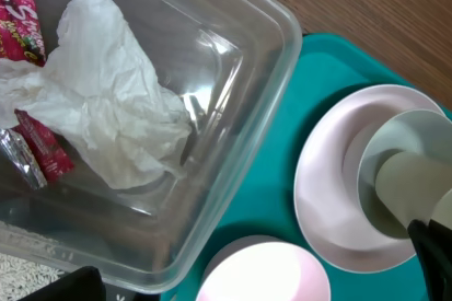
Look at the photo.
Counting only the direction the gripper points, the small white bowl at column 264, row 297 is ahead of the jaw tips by 17.7cm.
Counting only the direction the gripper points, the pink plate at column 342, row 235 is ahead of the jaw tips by 21.7cm.
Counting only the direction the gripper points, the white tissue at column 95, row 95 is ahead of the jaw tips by 16.4cm.
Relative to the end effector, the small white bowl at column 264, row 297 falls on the left.
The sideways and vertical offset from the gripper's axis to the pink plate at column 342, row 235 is 6.6cm to the right and 15.2cm down.
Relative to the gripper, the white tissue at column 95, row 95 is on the left.
